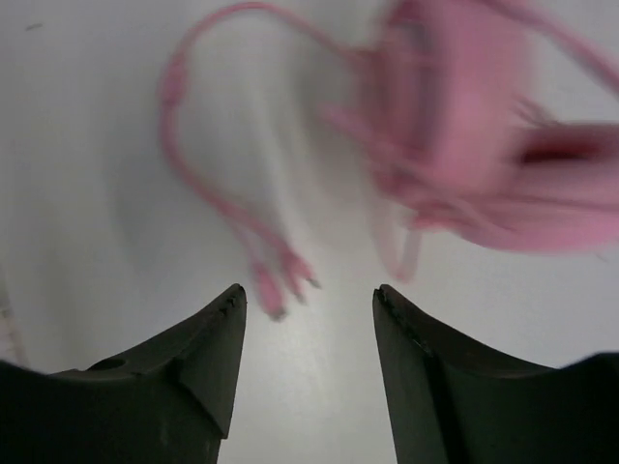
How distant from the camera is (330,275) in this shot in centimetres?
29.8

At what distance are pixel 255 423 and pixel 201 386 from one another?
0.758 ft

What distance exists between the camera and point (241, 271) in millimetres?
284

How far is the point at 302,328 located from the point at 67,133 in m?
0.216

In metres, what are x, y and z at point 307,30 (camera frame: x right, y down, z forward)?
(-0.005, -0.154, 0.285)

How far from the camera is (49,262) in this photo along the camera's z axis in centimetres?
25.8

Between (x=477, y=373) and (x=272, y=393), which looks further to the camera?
(x=272, y=393)

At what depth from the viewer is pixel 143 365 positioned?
0.241ft

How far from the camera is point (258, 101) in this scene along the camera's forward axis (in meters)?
0.281

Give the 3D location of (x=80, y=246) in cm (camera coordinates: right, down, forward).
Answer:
(-16.2, 0.8, 26.2)

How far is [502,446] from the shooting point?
0.056 metres

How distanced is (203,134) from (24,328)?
18.1 centimetres

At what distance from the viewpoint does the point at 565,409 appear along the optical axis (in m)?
0.043

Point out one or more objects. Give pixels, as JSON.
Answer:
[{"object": "loose cable", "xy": [170, 106]}]

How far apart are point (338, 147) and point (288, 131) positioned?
0.133 feet

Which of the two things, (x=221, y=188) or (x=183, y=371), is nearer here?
(x=183, y=371)

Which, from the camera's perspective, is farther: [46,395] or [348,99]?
[348,99]

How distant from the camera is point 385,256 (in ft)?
1.003
